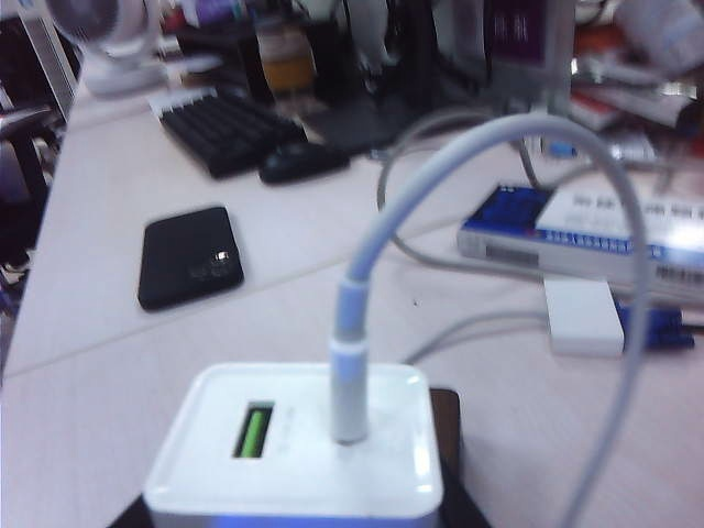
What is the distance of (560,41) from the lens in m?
0.576

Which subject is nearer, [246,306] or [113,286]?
[246,306]

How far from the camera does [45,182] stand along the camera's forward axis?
142.1 cm

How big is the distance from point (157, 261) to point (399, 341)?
0.781ft

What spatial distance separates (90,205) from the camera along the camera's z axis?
632 millimetres

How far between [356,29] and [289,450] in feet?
3.555

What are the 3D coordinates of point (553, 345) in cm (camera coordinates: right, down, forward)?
(11.8, 5.0, 30.2)

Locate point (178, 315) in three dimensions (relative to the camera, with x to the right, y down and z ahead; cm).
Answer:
(-14.1, 4.1, 39.3)

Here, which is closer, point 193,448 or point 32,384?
point 193,448

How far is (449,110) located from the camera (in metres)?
0.727

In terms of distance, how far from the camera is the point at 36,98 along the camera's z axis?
3199 mm

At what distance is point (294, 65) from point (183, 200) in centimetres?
35.9

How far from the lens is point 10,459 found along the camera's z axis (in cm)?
28.7

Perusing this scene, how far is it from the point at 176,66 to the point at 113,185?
841 mm

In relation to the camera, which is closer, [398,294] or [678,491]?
[678,491]

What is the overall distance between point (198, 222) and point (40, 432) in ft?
0.815

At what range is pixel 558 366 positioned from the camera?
294 mm

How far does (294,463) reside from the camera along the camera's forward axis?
0.082 metres

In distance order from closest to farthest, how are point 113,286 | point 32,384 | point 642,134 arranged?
1. point 32,384
2. point 113,286
3. point 642,134

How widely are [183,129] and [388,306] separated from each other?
1.807 feet

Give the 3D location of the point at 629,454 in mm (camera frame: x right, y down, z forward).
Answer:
(130, 92, 240)

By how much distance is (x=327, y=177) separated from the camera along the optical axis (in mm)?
607

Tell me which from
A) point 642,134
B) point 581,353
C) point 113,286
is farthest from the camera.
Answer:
point 642,134
